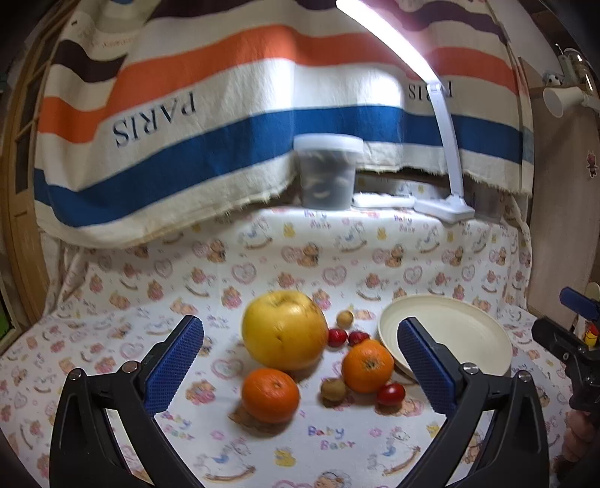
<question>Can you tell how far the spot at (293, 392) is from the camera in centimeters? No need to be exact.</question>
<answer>16 cm.</answer>
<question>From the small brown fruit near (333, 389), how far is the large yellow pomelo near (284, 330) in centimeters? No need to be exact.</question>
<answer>7 cm.</answer>
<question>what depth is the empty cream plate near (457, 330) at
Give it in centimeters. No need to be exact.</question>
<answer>26 cm.</answer>
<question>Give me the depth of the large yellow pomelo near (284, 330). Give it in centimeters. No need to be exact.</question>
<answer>20 cm.</answer>
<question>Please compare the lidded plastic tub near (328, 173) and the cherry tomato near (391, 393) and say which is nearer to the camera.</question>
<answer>The cherry tomato.</answer>
